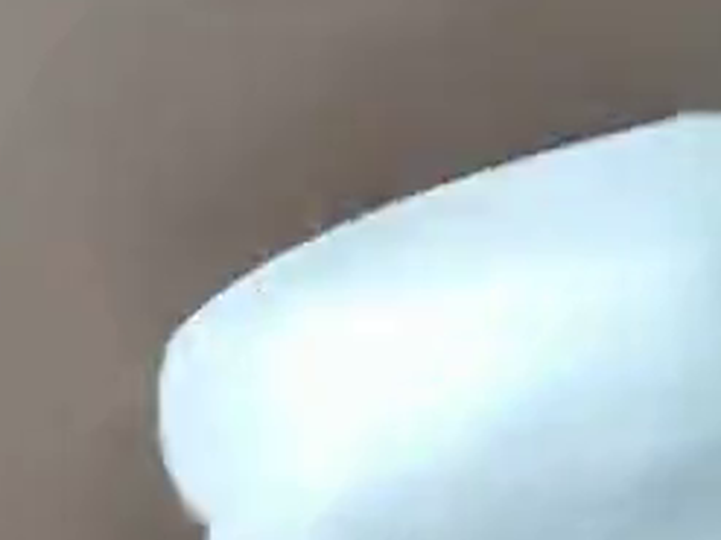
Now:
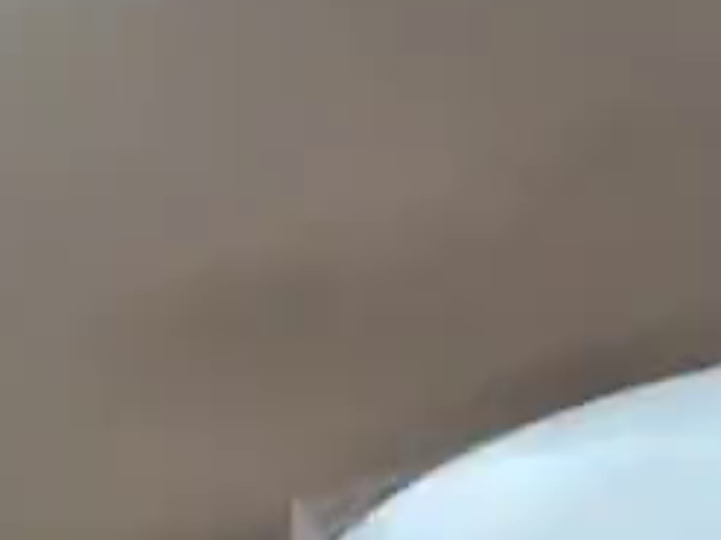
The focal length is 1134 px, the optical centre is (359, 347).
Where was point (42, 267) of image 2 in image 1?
out of view
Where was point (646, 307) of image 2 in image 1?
out of view
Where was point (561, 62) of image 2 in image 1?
out of view
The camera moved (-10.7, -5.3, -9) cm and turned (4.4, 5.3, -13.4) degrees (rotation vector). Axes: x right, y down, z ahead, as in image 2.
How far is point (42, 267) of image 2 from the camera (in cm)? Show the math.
Match in image 1: out of view, so can't triangulate
Depth by eye ≈ 27.3 cm
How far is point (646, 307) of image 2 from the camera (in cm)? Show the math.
Match in image 1: out of view, so can't triangulate
Depth by eye ≈ 28.6 cm
